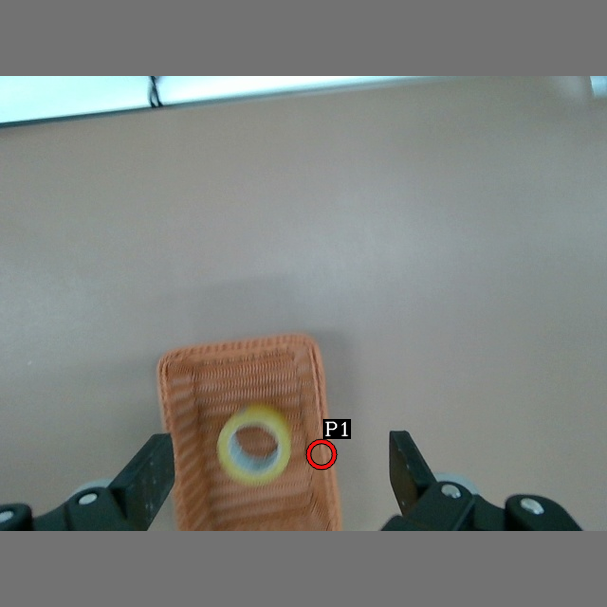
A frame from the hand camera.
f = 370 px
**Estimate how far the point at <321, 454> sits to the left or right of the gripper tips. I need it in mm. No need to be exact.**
Measured left/right from the fingertips, the point at <321, 454> sits 37 millimeters to the right.

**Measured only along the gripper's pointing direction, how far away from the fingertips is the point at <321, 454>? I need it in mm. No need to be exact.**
The along-axis distance from the fingertips to the point at <321, 454> works out to 369 millimeters.

